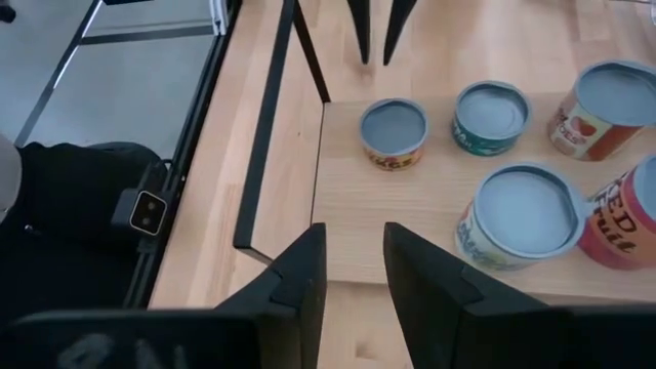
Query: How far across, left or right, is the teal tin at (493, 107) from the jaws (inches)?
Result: 5.7 in right
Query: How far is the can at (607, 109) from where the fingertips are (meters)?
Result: 0.274 m
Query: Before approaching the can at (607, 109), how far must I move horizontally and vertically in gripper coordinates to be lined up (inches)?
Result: 8.3 in right, 0.8 in up
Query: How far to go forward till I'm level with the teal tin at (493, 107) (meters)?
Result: 0.222 m
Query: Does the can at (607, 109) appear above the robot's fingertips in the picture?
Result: yes
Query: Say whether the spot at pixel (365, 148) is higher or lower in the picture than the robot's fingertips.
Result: higher
